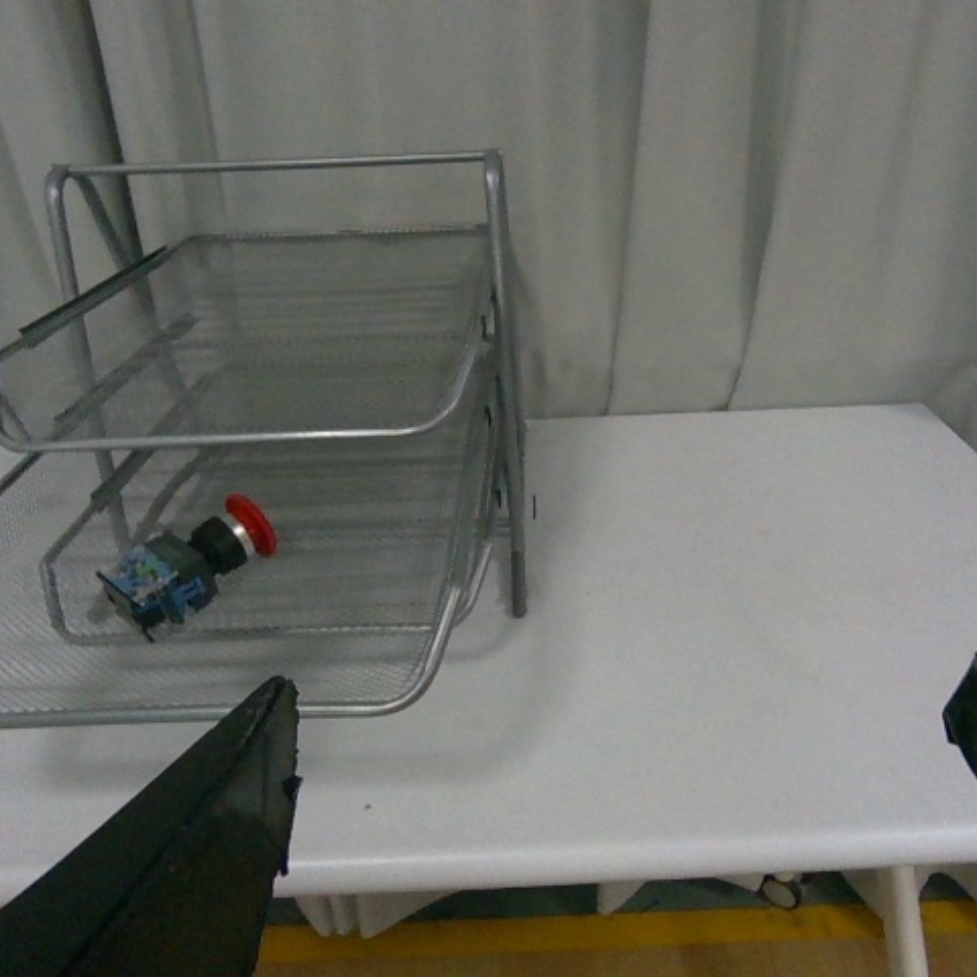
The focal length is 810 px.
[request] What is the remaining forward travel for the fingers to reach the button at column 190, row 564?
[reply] 23.2 centimetres
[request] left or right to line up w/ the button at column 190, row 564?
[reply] Left
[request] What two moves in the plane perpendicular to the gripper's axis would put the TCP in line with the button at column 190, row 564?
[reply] Left 16.6 centimetres and down 14.4 centimetres
